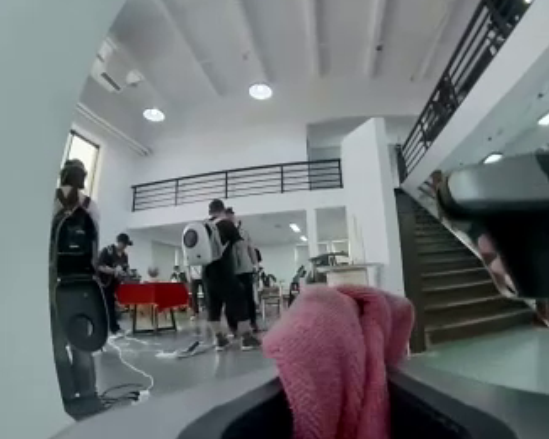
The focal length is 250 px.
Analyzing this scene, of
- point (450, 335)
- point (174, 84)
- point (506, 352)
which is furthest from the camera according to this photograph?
point (174, 84)

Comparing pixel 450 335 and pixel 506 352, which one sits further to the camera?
pixel 450 335

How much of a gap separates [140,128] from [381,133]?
701.2cm

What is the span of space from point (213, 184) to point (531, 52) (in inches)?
250.09

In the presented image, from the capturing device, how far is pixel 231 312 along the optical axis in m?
2.551

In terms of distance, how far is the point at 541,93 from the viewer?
1707mm

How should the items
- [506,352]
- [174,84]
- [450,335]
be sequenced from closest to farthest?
[506,352] → [450,335] → [174,84]

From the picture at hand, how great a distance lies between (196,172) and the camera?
6.682m

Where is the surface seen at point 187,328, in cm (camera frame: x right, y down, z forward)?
(-127.4, 150.5, 345.1)

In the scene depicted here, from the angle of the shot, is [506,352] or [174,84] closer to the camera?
[506,352]

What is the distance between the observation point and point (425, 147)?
14.124ft

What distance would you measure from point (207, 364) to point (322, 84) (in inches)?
263.94

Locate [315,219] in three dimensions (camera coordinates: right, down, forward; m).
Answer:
(0.926, -0.008, 5.759)

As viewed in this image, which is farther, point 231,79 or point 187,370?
point 231,79

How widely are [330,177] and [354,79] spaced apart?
2.832 metres

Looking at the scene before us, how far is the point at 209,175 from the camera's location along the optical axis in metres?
6.550

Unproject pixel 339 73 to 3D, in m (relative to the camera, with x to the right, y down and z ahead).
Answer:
(1.492, -3.809, 5.976)

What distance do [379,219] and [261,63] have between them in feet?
17.662

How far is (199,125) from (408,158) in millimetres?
5480

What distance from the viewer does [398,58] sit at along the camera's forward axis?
16.842 feet

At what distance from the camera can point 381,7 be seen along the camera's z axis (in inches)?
152.12

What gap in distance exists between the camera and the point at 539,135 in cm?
222.9

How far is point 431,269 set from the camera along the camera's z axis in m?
2.374
